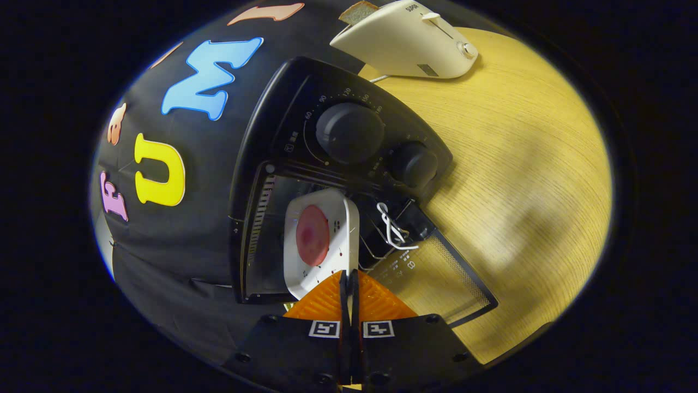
From the look of it, the black toaster oven near (327, 180) is 111 mm from the camera.
In the real scene, the surface at (288, 174) and the black toaster oven near (327, 180) are separated by 25 mm, point to point.
The distance separating the surface at (443, 283) and the surface at (233, 114) is roughly 665 mm.
